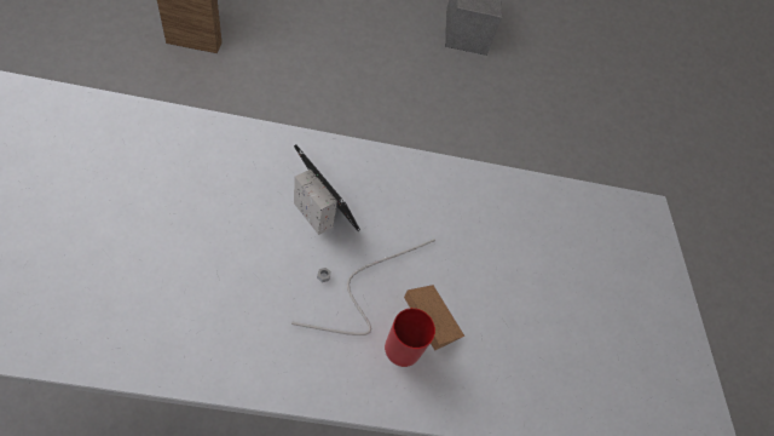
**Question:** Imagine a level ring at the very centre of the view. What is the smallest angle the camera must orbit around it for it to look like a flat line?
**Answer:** 54°.

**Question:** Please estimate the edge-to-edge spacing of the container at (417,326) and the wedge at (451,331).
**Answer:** 0.018 m.

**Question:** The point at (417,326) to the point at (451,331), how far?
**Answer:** 0.084 m.

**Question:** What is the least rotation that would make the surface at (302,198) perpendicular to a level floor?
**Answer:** 1°.

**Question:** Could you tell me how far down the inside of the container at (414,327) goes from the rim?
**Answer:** 0.100 m.

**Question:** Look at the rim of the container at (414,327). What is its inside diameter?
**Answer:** 0.074 m.

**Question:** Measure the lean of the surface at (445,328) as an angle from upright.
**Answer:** 65°.

